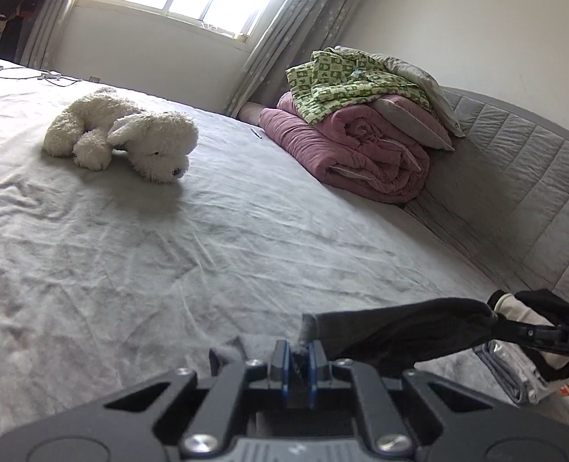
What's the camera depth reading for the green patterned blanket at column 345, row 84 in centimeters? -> 114.9 centimetres
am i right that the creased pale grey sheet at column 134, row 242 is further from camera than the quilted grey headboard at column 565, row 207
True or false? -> false
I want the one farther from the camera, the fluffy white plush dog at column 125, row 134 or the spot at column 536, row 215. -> the spot at column 536, row 215
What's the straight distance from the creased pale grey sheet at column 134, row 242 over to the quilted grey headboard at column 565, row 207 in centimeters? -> 116.5 centimetres
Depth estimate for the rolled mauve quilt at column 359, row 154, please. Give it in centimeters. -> 108.6 centimetres
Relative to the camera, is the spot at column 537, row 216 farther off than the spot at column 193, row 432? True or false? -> true
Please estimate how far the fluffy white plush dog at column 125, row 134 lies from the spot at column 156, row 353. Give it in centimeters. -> 35.4 centimetres
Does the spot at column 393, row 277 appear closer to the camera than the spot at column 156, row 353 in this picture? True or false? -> false
